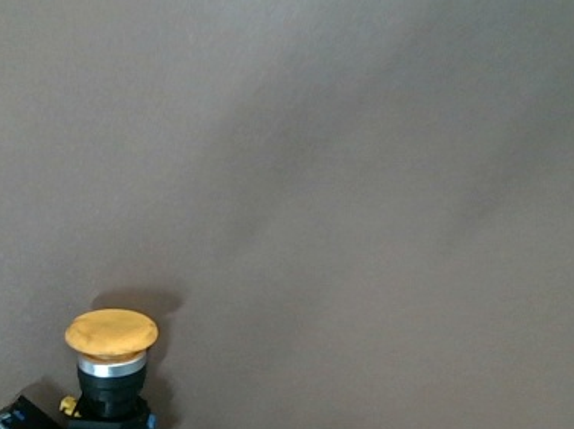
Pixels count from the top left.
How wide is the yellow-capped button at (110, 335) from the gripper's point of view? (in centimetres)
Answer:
4 centimeters
